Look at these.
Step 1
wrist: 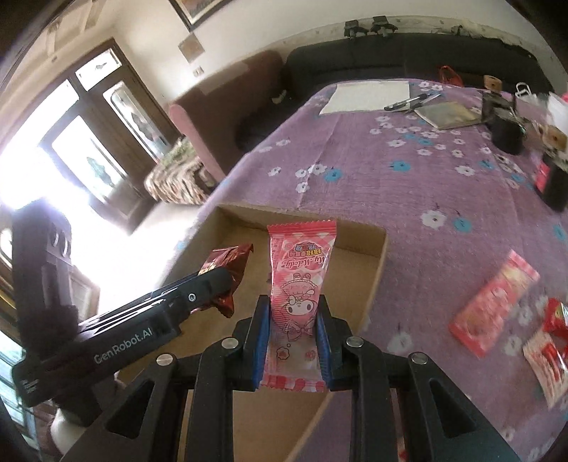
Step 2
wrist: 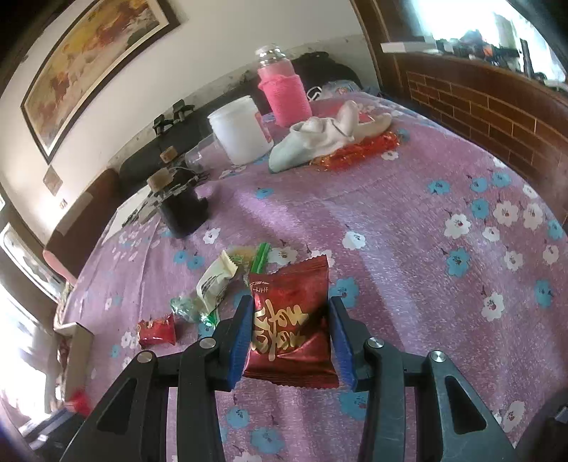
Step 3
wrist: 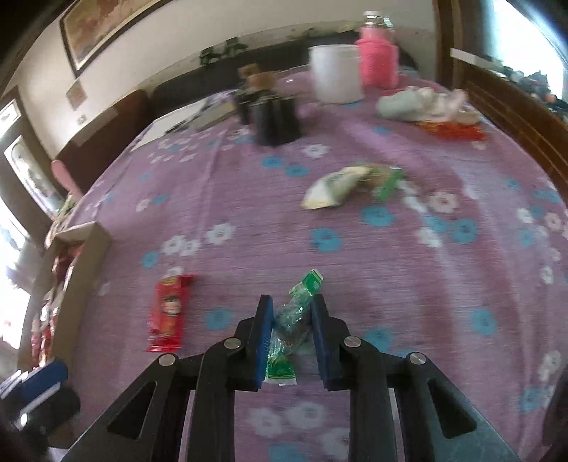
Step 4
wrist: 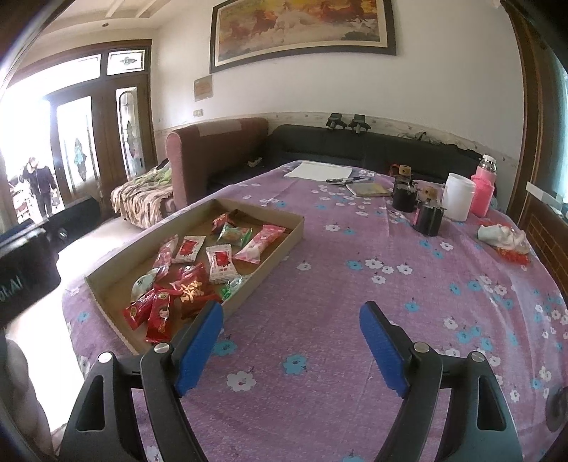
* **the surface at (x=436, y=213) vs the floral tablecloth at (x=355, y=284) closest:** the floral tablecloth at (x=355, y=284)
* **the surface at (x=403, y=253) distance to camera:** 12.7 inches
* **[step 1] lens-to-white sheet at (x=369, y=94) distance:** 14.5 inches
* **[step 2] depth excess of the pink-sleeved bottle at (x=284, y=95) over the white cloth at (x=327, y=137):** 4.6 inches
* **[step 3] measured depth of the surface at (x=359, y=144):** 8.3 inches
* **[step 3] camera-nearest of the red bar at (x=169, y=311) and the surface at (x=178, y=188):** the red bar at (x=169, y=311)
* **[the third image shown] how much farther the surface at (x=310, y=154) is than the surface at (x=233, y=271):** 2.5 inches
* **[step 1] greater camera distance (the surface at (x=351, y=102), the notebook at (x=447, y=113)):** the surface at (x=351, y=102)
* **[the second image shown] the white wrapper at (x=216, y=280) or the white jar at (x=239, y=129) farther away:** the white jar
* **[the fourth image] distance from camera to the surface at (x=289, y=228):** 14.2 inches
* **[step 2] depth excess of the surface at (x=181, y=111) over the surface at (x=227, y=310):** 38.0 inches
